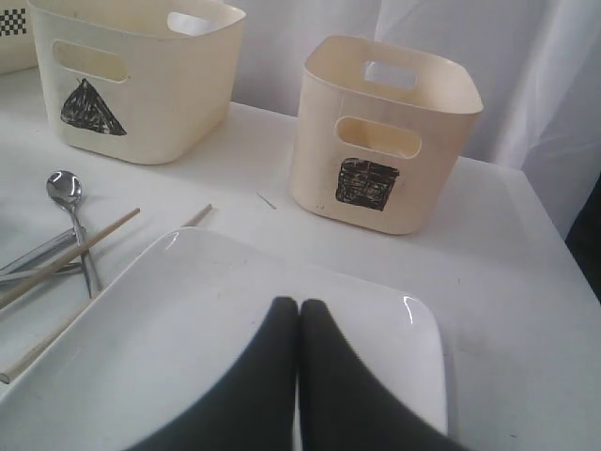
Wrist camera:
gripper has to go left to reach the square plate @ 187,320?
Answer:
Yes
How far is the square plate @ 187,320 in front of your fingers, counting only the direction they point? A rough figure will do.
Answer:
19 cm
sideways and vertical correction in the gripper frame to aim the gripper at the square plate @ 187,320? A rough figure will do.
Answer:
8 cm to the left, then 12 cm down
